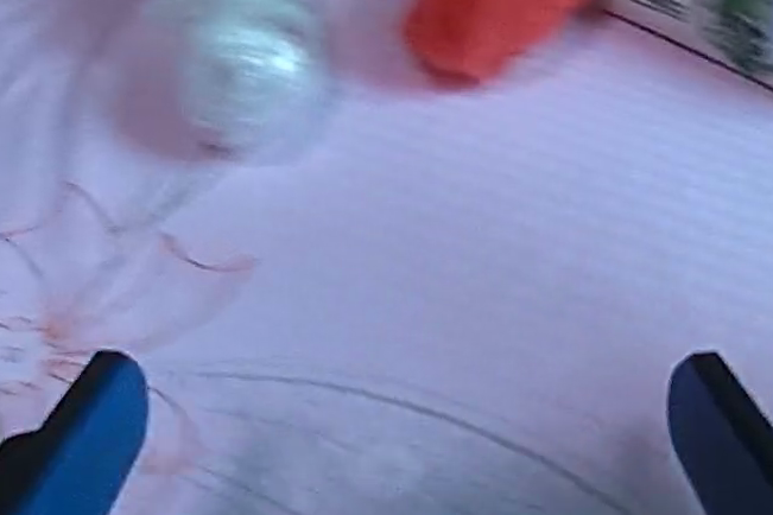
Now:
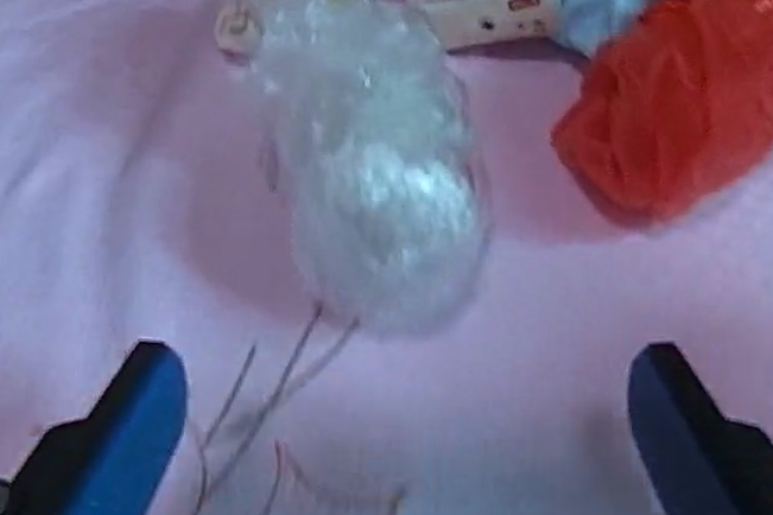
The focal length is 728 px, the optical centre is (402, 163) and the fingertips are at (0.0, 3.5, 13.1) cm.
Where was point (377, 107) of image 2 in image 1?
out of view
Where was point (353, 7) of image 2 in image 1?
out of view
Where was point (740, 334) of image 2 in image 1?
[545, 163]
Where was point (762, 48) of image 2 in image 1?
out of view
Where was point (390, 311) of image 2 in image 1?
[252, 142]
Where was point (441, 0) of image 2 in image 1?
out of view
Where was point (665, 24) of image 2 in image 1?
out of view
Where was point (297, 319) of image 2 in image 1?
[190, 157]
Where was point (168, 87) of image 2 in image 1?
[113, 19]
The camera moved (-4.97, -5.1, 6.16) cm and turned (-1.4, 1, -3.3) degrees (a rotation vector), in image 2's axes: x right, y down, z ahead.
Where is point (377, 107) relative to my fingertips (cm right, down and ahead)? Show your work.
Match in image 1: out of view, so can't triangulate
Depth ≈ 16.6 cm
Right of the camera = (x − centre x) × depth / focal length = (377 − 402) × 16.6 / 728 = -0.6 cm
Down from the camera = (y − centre y) × depth / focal length = (107 − 163) × 16.6 / 728 = -1.3 cm
Offset = (right, down, depth) − fingertips = (-0.6, -1.3, 16.6) − (0.0, 3.5, 13.1) = (-0.6, -4.8, 3.5) cm
Between the fingers? no
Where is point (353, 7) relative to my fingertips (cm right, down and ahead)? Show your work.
Match in image 1: out of view, so can't triangulate
Depth ≈ 17.6 cm
Right of the camera = (x − centre x) × depth / focal length = (353 − 402) × 17.6 / 728 = -1.2 cm
Down from the camera = (y − centre y) × depth / focal length = (7 − 163) × 17.6 / 728 = -3.8 cm
Offset = (right, down, depth) − fingertips = (-1.2, -3.8, 17.6) − (0.0, 3.5, 13.1) = (-1.2, -7.3, 4.5) cm
Between the fingers? no
